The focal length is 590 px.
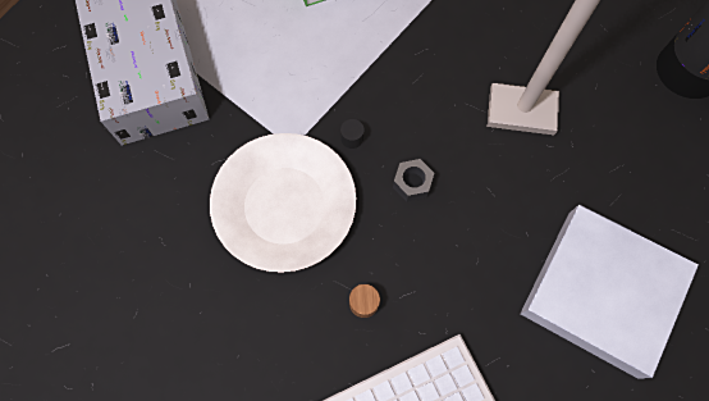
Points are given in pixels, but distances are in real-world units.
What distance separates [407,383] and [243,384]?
0.534ft

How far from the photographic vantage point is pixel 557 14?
2.402 ft

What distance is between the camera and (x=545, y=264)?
24.45 inches

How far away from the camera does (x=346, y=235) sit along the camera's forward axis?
616 mm

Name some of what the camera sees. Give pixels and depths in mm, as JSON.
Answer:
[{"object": "nut", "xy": [415, 169], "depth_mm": 652}, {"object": "cylinder", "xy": [364, 300], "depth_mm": 592}]

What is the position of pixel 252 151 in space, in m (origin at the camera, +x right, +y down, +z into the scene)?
(-0.113, -0.054, 0.650)

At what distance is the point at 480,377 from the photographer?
1.899ft

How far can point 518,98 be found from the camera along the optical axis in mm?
678

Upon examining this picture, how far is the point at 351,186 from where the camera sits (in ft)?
2.081

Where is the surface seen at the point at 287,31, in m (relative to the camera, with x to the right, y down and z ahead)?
(-0.082, -0.206, 0.721)

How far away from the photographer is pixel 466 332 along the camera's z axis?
607 mm

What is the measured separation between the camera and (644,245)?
60.7cm
